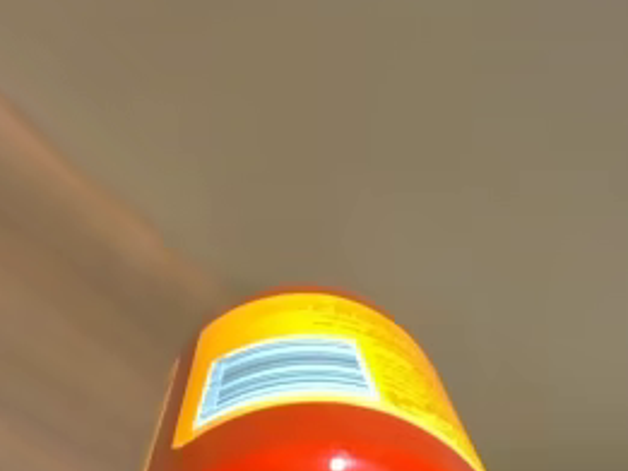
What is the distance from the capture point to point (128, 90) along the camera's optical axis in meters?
0.645

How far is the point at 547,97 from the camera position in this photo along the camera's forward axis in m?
0.575

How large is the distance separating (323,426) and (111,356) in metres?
0.577

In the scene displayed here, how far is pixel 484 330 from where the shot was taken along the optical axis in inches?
29.91

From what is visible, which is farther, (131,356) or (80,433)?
(131,356)

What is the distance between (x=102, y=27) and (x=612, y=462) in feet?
2.310

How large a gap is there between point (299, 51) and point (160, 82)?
0.120 meters

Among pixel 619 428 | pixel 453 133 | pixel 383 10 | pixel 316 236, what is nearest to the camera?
pixel 383 10

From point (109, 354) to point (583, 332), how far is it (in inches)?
17.17

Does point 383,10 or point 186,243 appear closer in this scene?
point 383,10

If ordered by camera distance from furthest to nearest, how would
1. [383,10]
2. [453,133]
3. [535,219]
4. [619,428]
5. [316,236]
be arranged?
[619,428] → [316,236] → [535,219] → [453,133] → [383,10]

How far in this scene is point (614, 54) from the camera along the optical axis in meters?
0.539

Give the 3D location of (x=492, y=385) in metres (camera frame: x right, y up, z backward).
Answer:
(0.189, -0.160, -0.818)

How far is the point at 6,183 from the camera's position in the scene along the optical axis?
2.074ft

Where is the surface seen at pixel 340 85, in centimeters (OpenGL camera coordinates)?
(2.0, 11.3, -60.4)

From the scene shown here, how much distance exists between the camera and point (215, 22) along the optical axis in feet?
1.927

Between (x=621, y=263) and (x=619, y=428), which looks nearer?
(x=621, y=263)

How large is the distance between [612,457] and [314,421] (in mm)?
881

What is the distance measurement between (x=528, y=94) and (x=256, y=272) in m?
0.315

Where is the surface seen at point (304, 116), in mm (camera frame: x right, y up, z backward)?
(-7, 93, -629)

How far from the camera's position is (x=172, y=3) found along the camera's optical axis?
0.583 meters

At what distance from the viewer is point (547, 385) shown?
800 millimetres

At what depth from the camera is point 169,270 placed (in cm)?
72.2
